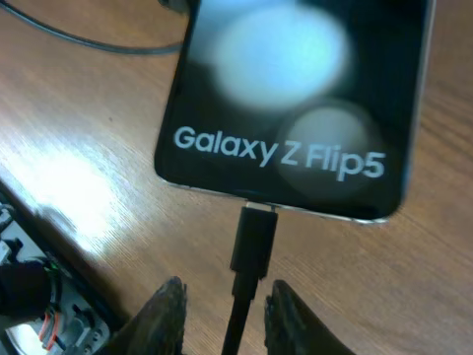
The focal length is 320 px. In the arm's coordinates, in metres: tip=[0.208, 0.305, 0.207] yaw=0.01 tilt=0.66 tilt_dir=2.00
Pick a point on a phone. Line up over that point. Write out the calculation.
Phone: pixel (289, 122)
Where the gripper would land: (228, 294)
Gap right in the image ≈ 0.019 m
Gap up in the image ≈ 0.048 m
Image right, in the arm's axes = (cos(yaw), sin(yaw)) = (cos(0.01), sin(0.01)) = (1.000, 0.010)
Image up, in the arm's axes = (-sin(yaw), cos(yaw)) = (-0.010, 1.000)
Move = gap right × image right + gap up × image up = 0.019 × (1.000, 0.010) + 0.048 × (-0.010, 1.000) = (0.019, 0.048) m
Goal = tip + move = (0.208, 0.305) + (0.019, 0.048) = (0.227, 0.353) m
Length of the move = √(0.019² + 0.048²) = 0.052 m
Lined up before the move (within 0.02 m)? 0.052 ≥ 0.02, so no
